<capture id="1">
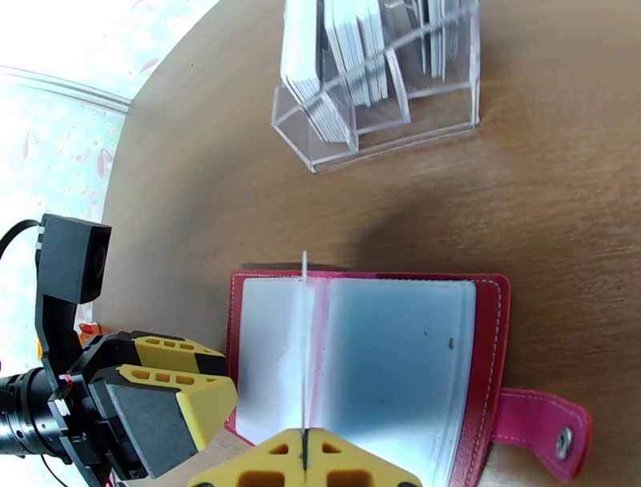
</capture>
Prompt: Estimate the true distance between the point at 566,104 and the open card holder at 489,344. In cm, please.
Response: Approximately 10.5 centimeters.

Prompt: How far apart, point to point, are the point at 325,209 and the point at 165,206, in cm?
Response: Approximately 21.3 centimeters.

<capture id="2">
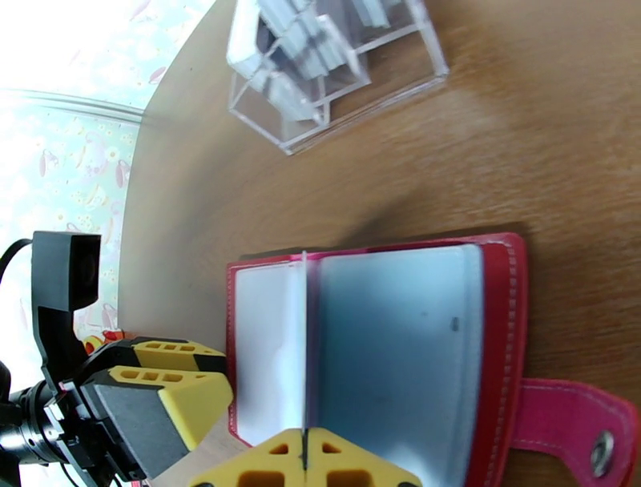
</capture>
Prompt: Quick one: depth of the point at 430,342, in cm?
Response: Approximately 9.9 centimeters.

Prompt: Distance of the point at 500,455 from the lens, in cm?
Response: Approximately 7.7 centimeters.

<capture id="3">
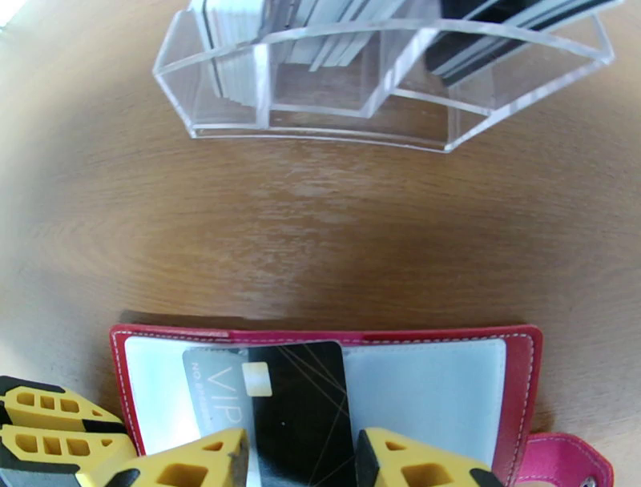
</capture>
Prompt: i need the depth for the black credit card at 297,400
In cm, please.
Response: Approximately 9.6 centimeters.

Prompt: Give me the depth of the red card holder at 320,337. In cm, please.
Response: Approximately 10.6 centimeters.

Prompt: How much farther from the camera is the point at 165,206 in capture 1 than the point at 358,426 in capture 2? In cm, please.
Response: 20.0 centimeters.

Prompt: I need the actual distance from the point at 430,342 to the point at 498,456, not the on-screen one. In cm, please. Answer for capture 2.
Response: Approximately 4.5 centimeters.

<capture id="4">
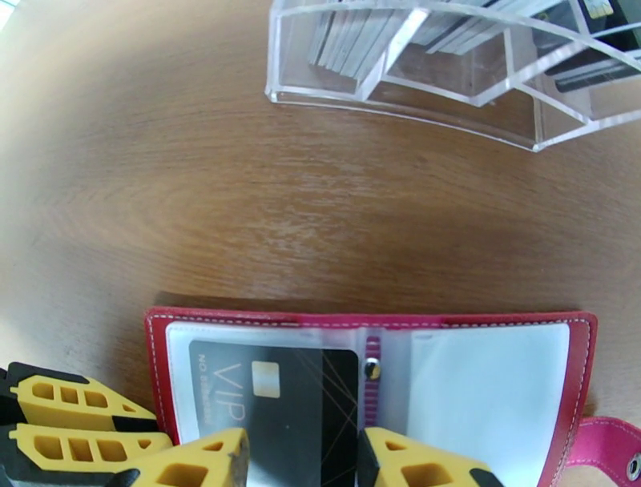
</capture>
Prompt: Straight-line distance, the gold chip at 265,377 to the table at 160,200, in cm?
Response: Approximately 7.6 centimeters.

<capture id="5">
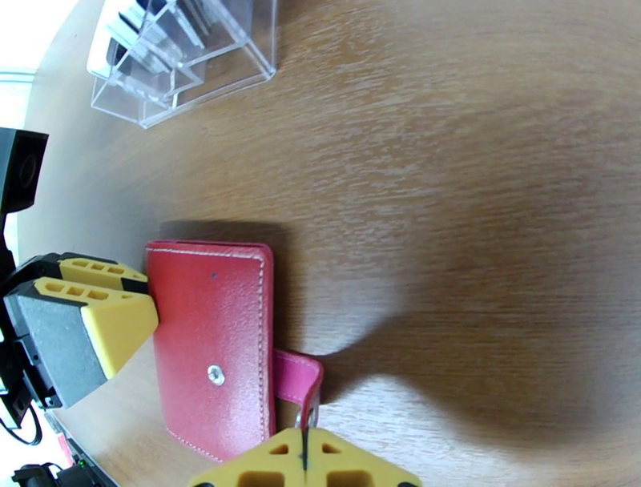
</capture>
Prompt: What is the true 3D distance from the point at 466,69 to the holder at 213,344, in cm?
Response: Approximately 14.0 centimeters.

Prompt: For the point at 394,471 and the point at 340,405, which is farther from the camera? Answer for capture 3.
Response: The point at 340,405.

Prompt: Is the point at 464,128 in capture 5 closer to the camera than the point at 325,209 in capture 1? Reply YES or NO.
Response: YES.

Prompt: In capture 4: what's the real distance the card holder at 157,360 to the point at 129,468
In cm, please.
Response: Approximately 5.6 centimeters.

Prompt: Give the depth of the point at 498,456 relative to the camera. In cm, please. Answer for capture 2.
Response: Approximately 7.7 centimeters.

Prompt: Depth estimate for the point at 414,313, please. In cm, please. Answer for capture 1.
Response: Approximately 13.1 centimeters.

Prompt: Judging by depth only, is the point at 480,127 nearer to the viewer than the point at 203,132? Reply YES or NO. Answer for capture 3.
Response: YES.

